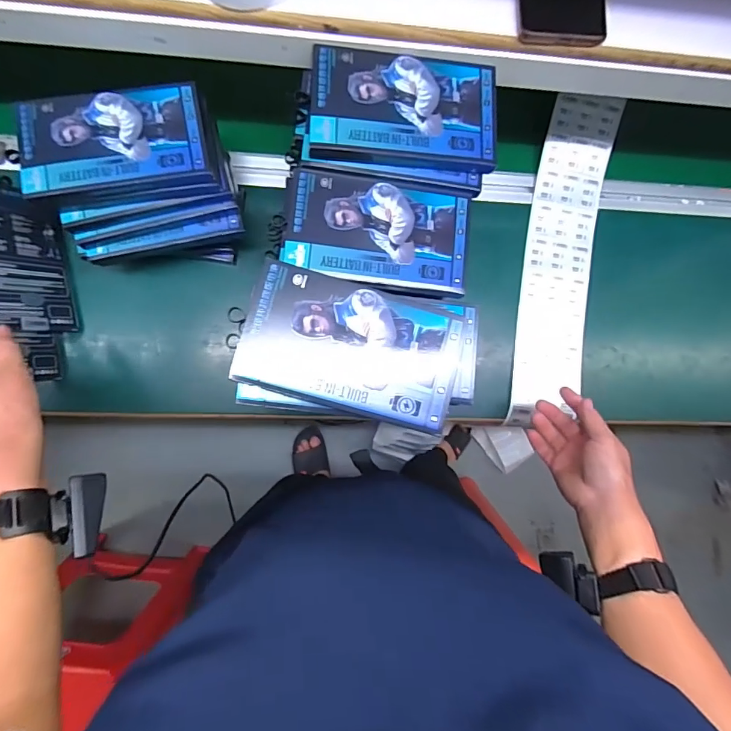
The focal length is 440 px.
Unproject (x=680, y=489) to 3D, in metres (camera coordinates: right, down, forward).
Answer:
(1.015, 0.390, 1.501)

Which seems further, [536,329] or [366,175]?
[536,329]

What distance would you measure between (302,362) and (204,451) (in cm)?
100.0

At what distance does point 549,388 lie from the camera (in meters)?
0.596

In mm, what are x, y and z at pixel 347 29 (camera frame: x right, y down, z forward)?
(-16, -281, 355)

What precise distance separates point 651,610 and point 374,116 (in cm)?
47.7

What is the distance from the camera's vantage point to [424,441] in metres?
0.991

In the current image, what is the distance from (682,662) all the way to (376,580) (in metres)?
0.264

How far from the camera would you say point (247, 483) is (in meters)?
1.222

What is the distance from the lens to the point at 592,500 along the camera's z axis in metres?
0.459

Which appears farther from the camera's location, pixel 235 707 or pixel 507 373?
pixel 507 373

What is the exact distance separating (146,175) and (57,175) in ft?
0.246

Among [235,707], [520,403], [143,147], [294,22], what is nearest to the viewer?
[235,707]

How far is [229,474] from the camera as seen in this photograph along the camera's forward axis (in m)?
1.224

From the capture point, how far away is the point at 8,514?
1.105 feet

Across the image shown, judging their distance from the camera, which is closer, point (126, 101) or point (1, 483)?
point (1, 483)

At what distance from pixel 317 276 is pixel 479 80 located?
23.8 centimetres

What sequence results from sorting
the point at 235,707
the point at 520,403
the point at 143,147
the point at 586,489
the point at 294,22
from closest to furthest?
the point at 235,707 → the point at 294,22 → the point at 143,147 → the point at 586,489 → the point at 520,403

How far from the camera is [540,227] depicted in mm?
604

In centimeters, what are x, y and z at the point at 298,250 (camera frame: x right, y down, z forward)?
(-5.8, -10.1, 37.6)

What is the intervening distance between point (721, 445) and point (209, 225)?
1575mm

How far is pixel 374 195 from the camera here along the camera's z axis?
39.1 centimetres

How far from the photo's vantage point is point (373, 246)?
1.273 ft
